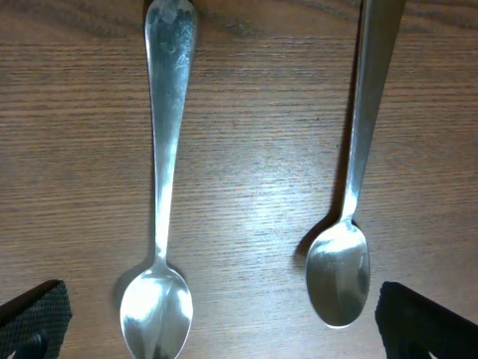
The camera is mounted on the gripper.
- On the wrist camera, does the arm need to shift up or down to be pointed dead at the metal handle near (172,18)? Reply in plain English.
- Looks like up.
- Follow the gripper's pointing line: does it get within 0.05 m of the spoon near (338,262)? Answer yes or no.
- no
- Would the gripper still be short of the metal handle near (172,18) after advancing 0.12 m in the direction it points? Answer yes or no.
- no
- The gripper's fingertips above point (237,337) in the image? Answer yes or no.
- Yes.
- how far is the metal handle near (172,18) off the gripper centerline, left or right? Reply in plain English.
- 0.017 m left to line up with the metal handle near (172,18).
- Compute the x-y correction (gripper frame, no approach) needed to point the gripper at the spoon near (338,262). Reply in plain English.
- The sideways and vertical offset from the gripper's axis to the spoon near (338,262) is 0.068 m right and 0.050 m down.
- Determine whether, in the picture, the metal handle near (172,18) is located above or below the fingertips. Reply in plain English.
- The metal handle near (172,18) appears above the fingertips in the picture.
